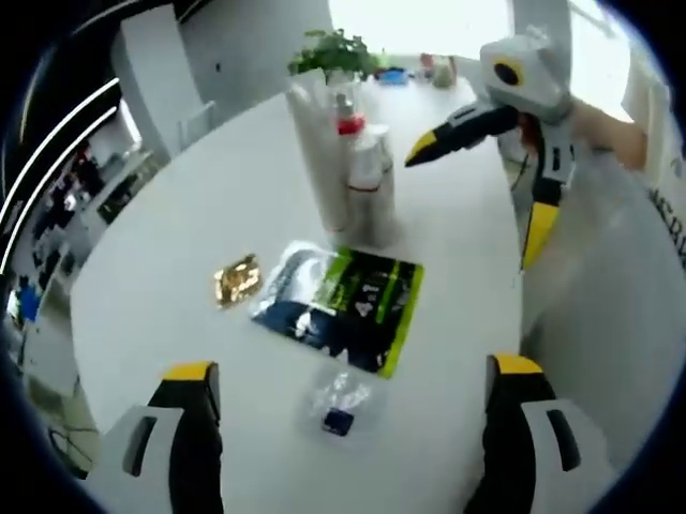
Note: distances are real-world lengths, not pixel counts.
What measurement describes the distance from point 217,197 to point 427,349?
45.0cm

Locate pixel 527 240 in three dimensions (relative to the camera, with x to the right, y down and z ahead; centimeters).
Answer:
(12.4, -1.1, 12.1)

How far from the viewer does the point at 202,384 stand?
0.069 metres

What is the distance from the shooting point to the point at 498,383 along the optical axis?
6.3 centimetres

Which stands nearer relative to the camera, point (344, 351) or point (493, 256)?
point (344, 351)

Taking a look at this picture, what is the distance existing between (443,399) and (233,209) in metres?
0.405

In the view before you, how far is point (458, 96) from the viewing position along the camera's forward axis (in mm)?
705

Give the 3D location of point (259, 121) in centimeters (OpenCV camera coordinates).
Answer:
(-34.7, -53.0, 73.4)

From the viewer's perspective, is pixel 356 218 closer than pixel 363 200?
No

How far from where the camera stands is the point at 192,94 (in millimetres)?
1773

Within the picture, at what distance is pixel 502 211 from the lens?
0.887ft

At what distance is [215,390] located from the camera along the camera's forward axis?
0.082 metres

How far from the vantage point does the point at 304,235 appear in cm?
28.9

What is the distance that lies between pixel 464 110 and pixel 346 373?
0.925ft

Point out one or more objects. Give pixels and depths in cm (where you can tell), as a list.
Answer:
- gold wrapper (236, 278): 26.0 cm
- small clear packet (340, 402)
- white counter (214, 214): 36.1 cm
- tall white tube (317, 150): 16.4 cm

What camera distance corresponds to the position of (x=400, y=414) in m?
0.150

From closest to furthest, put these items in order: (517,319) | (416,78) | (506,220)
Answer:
(517,319)
(506,220)
(416,78)

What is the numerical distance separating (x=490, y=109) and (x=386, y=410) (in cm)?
29.2
